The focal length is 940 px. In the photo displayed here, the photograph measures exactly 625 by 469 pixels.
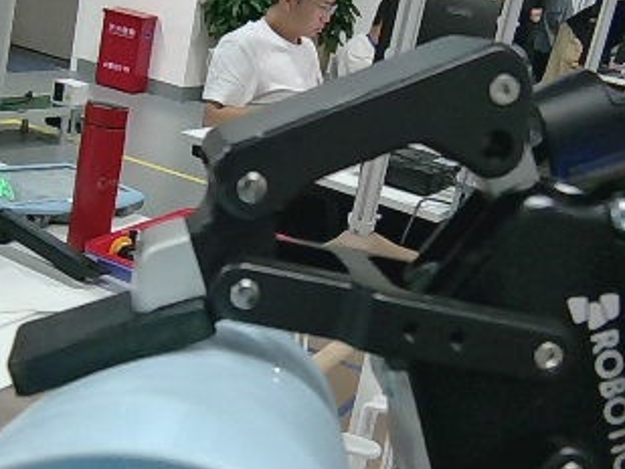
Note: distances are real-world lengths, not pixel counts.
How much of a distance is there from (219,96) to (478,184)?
2690mm

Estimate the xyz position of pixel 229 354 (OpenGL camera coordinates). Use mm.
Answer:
(-15, -22, -173)

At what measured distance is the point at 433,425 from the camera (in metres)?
0.183

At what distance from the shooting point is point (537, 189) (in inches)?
7.01

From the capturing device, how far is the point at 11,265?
4.183ft

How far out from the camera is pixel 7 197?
1.439 m

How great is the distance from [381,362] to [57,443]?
0.223 feet

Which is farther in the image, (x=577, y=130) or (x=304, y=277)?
(x=577, y=130)

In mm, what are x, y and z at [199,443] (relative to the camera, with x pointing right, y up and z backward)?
(-16, -30, -136)

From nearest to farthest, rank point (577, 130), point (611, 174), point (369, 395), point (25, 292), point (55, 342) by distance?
point (55, 342)
point (611, 174)
point (577, 130)
point (369, 395)
point (25, 292)

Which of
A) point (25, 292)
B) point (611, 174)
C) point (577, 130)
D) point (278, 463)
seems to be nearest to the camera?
point (278, 463)

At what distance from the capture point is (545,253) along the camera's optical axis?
178mm

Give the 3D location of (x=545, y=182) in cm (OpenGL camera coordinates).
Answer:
(4.4, 1.0, -18.0)

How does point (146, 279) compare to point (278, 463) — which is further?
point (146, 279)

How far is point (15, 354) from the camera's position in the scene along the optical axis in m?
0.165

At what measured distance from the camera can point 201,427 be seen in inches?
5.49

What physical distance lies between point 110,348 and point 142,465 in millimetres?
24

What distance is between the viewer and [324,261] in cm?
18.4

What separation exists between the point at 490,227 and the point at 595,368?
0.035 meters

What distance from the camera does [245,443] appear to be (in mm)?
139

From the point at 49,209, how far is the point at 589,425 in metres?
1.311

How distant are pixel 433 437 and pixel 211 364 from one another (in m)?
0.048
